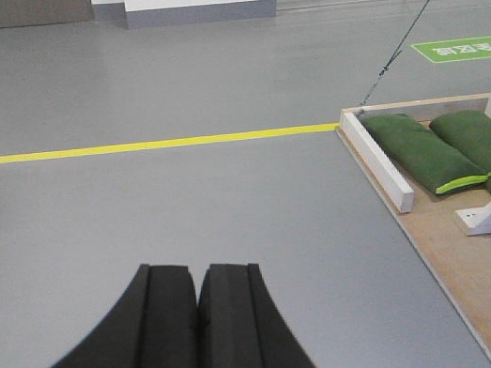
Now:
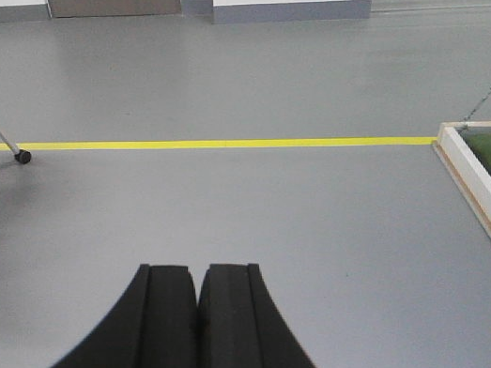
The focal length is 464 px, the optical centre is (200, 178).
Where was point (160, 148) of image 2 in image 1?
[79, 156]
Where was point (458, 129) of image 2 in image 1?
[356, 113]
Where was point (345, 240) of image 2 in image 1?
[262, 226]
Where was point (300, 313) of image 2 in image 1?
hidden
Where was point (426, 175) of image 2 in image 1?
[332, 158]
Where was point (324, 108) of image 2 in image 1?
[237, 104]
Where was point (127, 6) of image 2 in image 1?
[37, 15]
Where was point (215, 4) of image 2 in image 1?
[127, 9]
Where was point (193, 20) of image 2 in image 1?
[107, 26]
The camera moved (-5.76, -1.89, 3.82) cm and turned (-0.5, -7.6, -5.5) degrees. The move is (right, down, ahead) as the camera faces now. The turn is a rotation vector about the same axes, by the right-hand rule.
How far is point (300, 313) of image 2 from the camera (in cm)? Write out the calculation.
Match in image 1: hidden, so can't triangulate
Depth ≈ 116.6 cm
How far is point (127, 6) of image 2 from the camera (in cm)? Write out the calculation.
Match in image 1: (37, 15)
Lens distortion: small
With the camera's turn undone = (37, 15) rotated by (0.5, 7.6, 5.5) degrees = (119, 5)
Parallax in x = 119 - 127 = -8 px, too small to triangulate
Depth ≈ 325.3 cm
